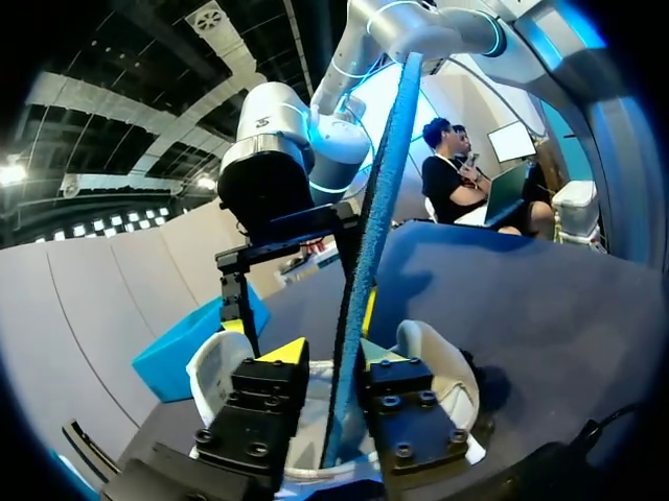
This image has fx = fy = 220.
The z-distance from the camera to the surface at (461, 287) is 1 ft.
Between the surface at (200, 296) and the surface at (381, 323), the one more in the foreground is the surface at (381, 323).
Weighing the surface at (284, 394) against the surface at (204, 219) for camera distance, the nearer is the surface at (284, 394).
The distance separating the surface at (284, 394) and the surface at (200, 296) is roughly 9 ft.
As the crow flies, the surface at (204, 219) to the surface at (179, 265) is 2 ft.
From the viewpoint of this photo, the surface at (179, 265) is 7 ft away.
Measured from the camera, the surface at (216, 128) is 14 ft away.
